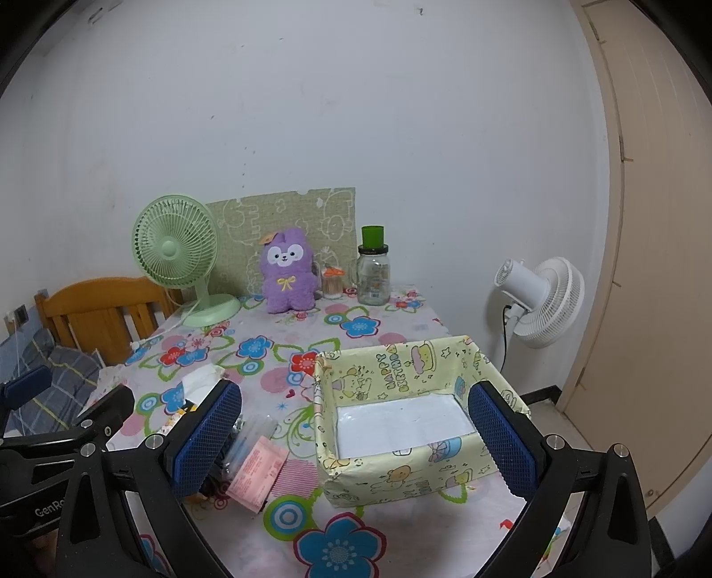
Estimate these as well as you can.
**For this photo, is the yellow patterned box at pixel (414, 413) or the pink packet at pixel (258, 471) closer to the camera? Answer in a sentence.**
The nearer one is the pink packet.

**For this photo, is the white floor fan at pixel (540, 300) or the surface at (571, 375) closer to the camera? Answer in a sentence.**
The nearer one is the white floor fan at pixel (540, 300).

**For this photo, is the surface at (286, 325) or the surface at (560, 228) closer to the camera? Answer in a sentence.**
The nearer one is the surface at (286, 325).

**For this photo, is the surface at (191, 420) or the purple plush at pixel (287, 271) closer to the camera? Answer in a sentence.**
The nearer one is the surface at (191, 420).

**For this photo, is the surface at (563, 314) or the surface at (172, 311) closer to the camera? Answer in a sentence.**
The nearer one is the surface at (563, 314).

**Looking at this photo, what's the depth of the surface at (326, 154)? Answer in a sentence.**
It's about 641 mm away.

**What's the length of the vector from the surface at (560, 228) to the white floor fan at pixel (540, 300)? Tell me briefly.**
roughly 373 mm

**So how far is the pink packet at pixel (258, 471) from the yellow patterned box at pixel (414, 413)? Answer in a sentence.**
The distance is about 205 mm.

